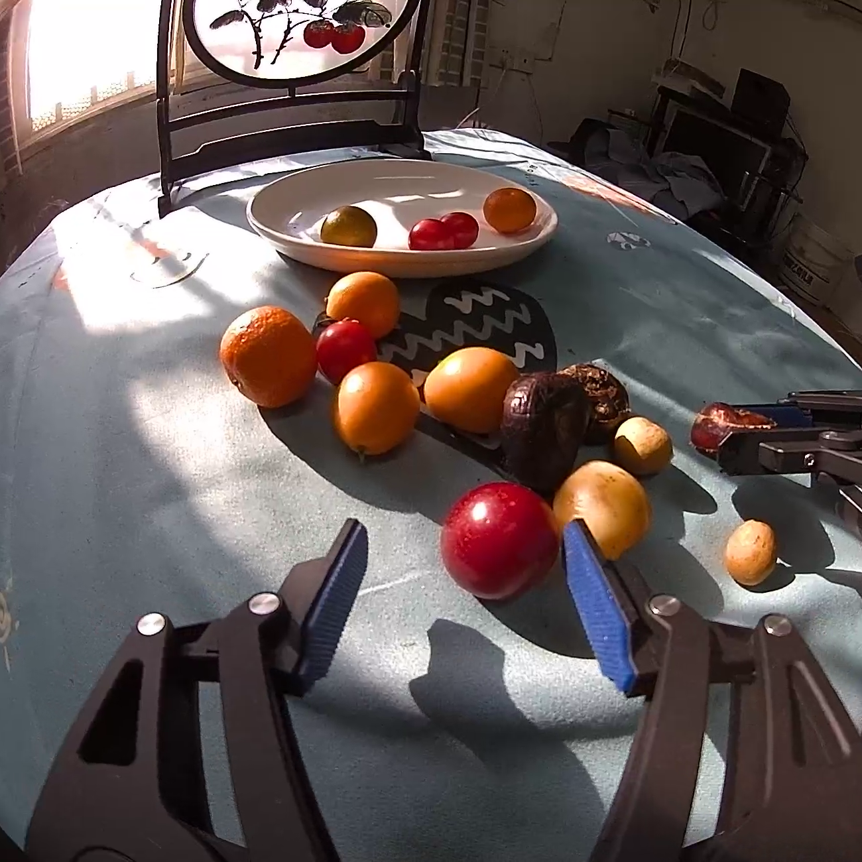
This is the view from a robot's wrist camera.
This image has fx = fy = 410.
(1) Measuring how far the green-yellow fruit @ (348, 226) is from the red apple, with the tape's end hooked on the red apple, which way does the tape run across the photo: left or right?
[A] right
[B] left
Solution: B
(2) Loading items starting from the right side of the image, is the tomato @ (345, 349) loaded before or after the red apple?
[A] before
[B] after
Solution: B
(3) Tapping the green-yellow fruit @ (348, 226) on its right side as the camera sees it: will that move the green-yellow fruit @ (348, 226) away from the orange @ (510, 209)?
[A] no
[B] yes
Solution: B
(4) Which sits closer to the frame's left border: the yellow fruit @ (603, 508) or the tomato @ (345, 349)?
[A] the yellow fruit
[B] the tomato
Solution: B
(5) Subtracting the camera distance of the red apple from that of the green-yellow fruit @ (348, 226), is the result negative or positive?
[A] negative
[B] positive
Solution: B
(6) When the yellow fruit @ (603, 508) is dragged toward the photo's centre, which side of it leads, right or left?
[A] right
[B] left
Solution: B
